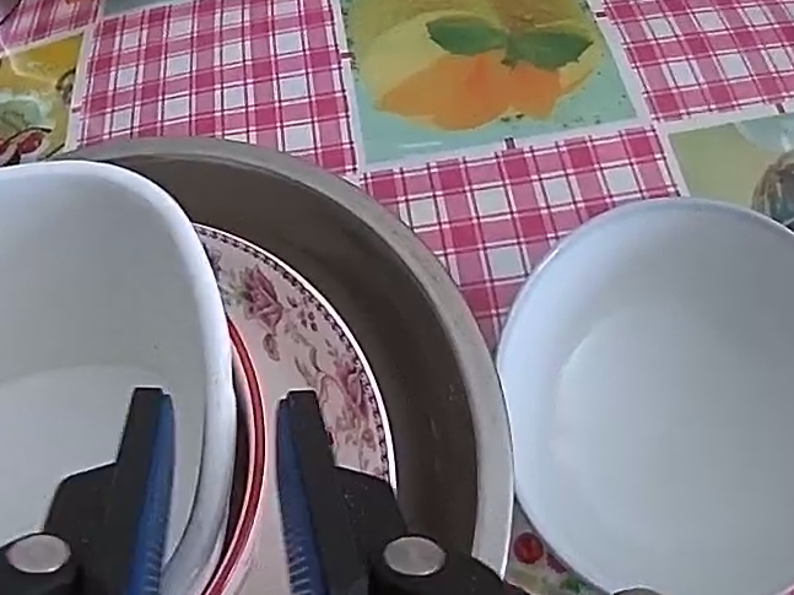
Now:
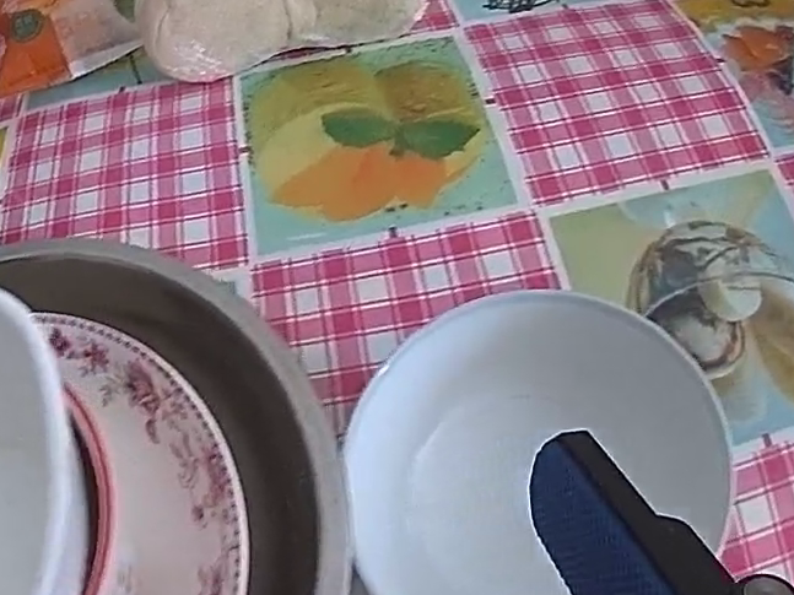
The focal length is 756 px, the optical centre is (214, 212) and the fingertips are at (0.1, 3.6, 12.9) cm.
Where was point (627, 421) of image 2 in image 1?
[776, 342]
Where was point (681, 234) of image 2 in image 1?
out of view
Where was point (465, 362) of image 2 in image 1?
[611, 274]
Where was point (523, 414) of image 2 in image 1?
[673, 331]
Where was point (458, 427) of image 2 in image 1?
[605, 344]
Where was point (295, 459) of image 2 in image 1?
[443, 375]
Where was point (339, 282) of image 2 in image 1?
[456, 193]
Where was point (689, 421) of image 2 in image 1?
out of view
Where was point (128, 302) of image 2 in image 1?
[242, 203]
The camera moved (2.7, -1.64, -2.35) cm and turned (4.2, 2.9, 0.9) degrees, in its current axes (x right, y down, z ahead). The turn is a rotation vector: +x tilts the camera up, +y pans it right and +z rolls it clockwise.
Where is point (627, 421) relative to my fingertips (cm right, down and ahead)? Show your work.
Match in image 1: (776, 342)
Lens distortion: too large to triangulate
Depth ~ 20.2 cm
Right of the camera ~ 12.8 cm
Down from the camera ~ 6.5 cm
Offset = (right, down, depth) - fingertips = (12.8, 6.5, 20.2) - (0.1, 3.6, 12.9) = (12.7, 2.9, 7.3) cm
Between the fingers? no
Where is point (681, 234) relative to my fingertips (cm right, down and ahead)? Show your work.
Match in image 1: out of view, so can't triangulate
Depth ~ 27.0 cm
Right of the camera ~ 19.3 cm
Down from the camera ~ 0.9 cm
Offset = (right, down, depth) - fingertips = (19.3, 0.9, 27.0) - (0.1, 3.6, 12.9) = (19.2, -2.7, 14.1) cm
Between the fingers? no
